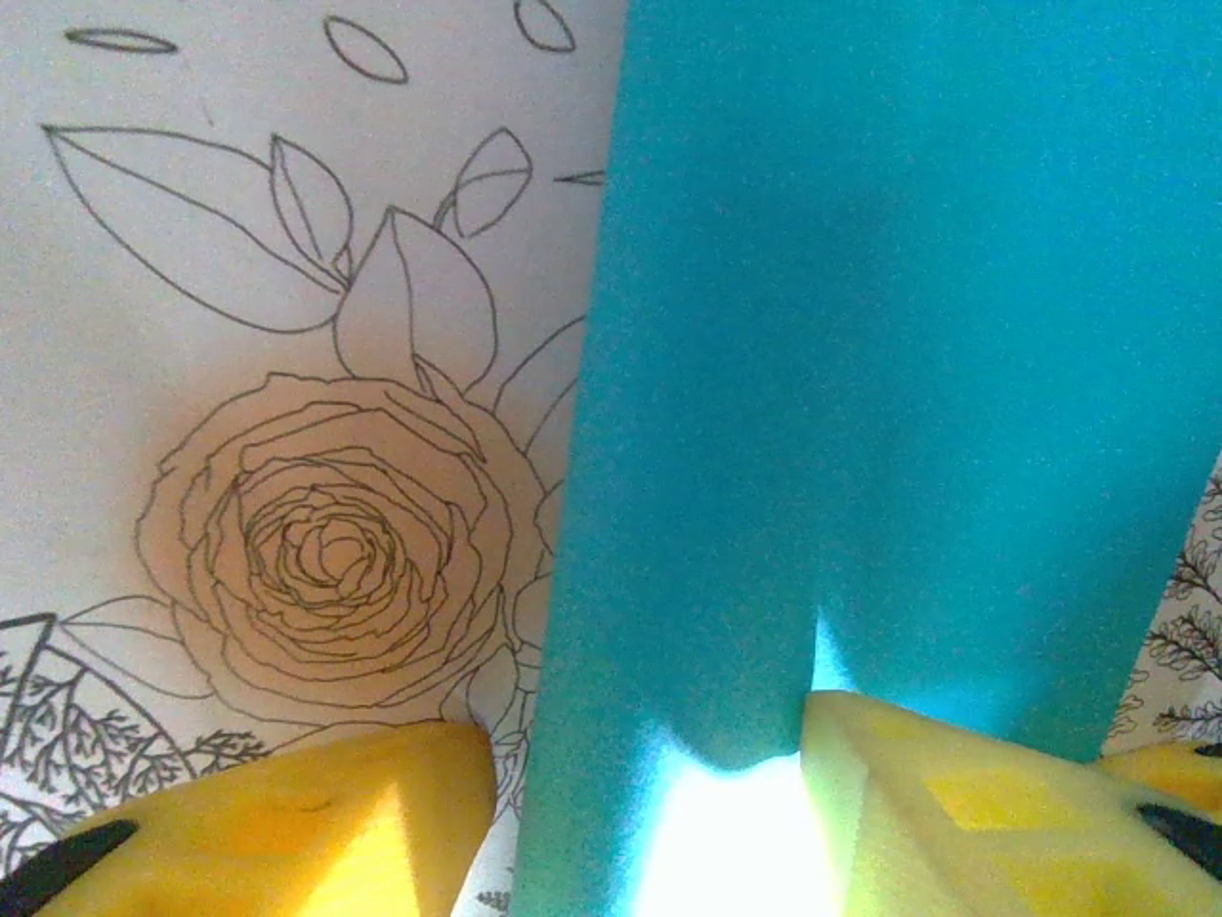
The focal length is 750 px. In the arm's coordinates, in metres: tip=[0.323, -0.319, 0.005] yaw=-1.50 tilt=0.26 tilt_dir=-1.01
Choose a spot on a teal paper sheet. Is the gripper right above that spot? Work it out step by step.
Teal paper sheet: at (902, 383)
Going straight down, the gripper lands at: (631, 732)
Offset right in the picture ≈ 0.031 m
Offset up in the picture ≈ 0.044 m
Picture right, in the arm's axes = (cos(yaw), sin(yaw)) = (cos(-1.50), sin(-1.50)) = (0.071, -0.997)
Picture up, in the arm's axes = (-sin(yaw), cos(yaw)) = (0.997, 0.071)
Move = offset right × picture right + offset up × picture up = 0.031 × (0.071, -0.997) + 0.044 × (0.997, 0.071) = (0.046, -0.028) m
Target = tip + move = (0.323, -0.319) + (0.046, -0.028) = (0.369, -0.347) m
Length of the move = √(0.046² + (-0.028)²) = 0.054 m
Lined up (within 0.02 m)? 0.054 ≥ 0.02, so no
